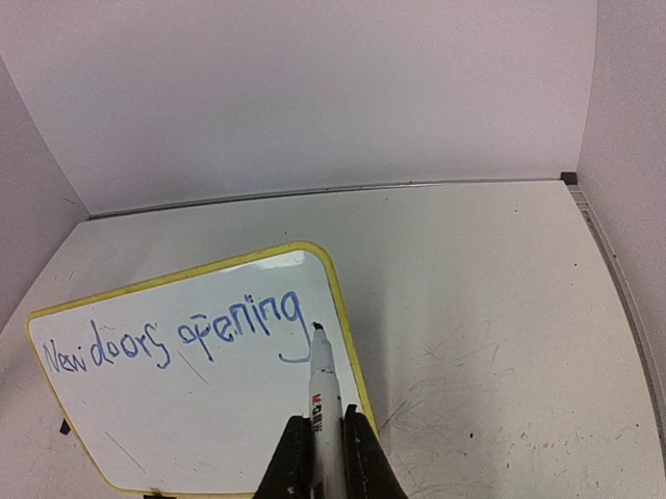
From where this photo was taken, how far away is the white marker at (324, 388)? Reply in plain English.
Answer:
The white marker at (324, 388) is at a depth of 4.0 in.
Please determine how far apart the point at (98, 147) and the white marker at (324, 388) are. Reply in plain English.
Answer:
The distance from the point at (98, 147) to the white marker at (324, 388) is 33.5 in.
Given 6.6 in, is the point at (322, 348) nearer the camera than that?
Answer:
yes
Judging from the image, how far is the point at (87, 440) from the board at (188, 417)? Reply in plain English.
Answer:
As the crow flies, the point at (87, 440) to the board at (188, 417) is 5.5 in.
